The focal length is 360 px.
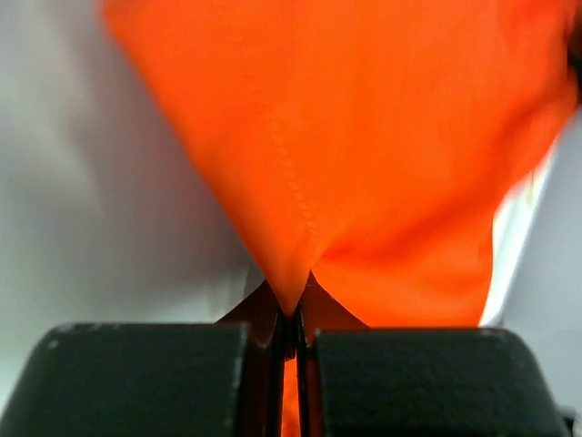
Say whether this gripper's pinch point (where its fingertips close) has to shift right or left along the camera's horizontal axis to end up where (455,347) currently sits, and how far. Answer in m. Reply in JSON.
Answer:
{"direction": "right", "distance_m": 0.017}

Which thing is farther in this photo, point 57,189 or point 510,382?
point 57,189

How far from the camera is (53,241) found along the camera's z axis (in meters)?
0.09

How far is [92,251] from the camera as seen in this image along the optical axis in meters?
0.10

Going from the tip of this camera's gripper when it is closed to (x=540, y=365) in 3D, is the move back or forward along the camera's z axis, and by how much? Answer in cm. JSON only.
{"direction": "forward", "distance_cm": 55.0}

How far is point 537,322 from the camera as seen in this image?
699mm

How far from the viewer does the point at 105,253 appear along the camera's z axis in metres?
0.10

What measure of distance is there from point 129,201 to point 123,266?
20 millimetres

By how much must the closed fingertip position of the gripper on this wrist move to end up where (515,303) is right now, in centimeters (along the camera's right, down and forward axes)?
(45.1, 15.5, 57.5)

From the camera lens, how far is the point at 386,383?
0.03 m

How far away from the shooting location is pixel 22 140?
0.269ft

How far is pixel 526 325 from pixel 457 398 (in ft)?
2.76

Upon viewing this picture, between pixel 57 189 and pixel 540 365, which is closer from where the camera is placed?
pixel 57 189

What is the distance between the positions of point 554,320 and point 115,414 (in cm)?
84.7

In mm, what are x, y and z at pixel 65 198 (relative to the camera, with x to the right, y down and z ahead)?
(-59, -5, 90)

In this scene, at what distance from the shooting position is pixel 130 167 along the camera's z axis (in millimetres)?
102

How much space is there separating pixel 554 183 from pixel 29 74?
0.81 metres

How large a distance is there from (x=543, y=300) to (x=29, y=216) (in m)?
0.83

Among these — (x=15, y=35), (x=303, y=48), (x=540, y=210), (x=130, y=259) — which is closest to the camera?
(x=15, y=35)

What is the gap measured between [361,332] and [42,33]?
3.72 inches

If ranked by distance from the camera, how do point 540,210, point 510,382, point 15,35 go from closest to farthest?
point 510,382 < point 15,35 < point 540,210

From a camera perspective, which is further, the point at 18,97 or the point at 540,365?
the point at 540,365

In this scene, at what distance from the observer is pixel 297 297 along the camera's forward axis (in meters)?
0.10

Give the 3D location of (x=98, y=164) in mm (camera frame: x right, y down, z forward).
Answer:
(-53, -15, 95)

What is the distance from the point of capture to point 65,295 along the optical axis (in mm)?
96

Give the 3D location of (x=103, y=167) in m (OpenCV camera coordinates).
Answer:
(-0.052, -0.014, 0.097)

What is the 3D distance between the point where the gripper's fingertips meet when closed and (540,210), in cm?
71.9
